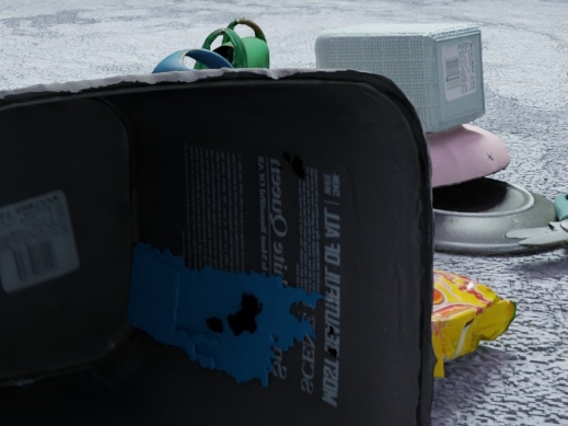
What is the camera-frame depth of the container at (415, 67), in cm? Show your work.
Opposite edges: (316, 66), (482, 66)
True size across the view ≈ 13.7 cm
Size in pixels = 482 − 316 = 166 px
Focal length ≈ 1000 px
Distance from the camera = focal length × true size / size in pixels = 1000 × 13.7 / 166 = 82.5 cm
